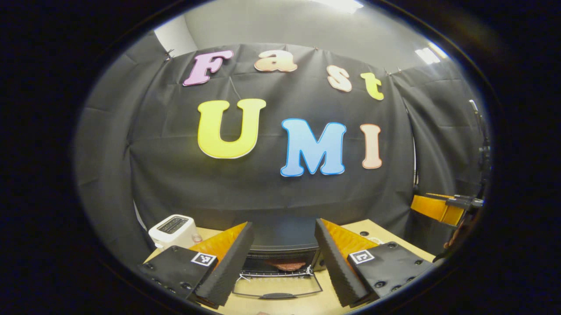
[request] Along the viewing direction, how far away is the white toaster located at (173, 229)? Answer in a sentence.
[reply] The distance between the lens and the white toaster located at (173, 229) is 344 millimetres.
[request] Along the viewing direction, how far away is the spot at pixel (179, 108)? Answer in a sentence.
[reply] The distance between the lens and the spot at pixel (179, 108) is 588 millimetres.
[request] Along the viewing direction, how far away is the spot at pixel (205, 168)? Answer in a sentence.
[reply] The distance between the lens and the spot at pixel (205, 168) is 613 millimetres.
[request] Along the viewing direction, how far away is the spot at pixel (320, 79)? Answer in a sentence.
[reply] The distance between the lens and the spot at pixel (320, 79) is 702 millimetres.
[request] Along the viewing direction, how far away is the spot at pixel (173, 208)? Answer in a sentence.
[reply] The distance between the lens and the spot at pixel (173, 208) is 583 millimetres.
[request] Along the viewing direction, how far away is the spot at pixel (200, 112)? Answer in a sentence.
[reply] The distance between the lens and the spot at pixel (200, 112) is 611 millimetres.
[request] The spot at pixel (200, 112) to the white toaster located at (173, 229), how far? Answer in a sentence.
[reply] Between the spot at pixel (200, 112) and the white toaster located at (173, 229), the distance is 644 millimetres.
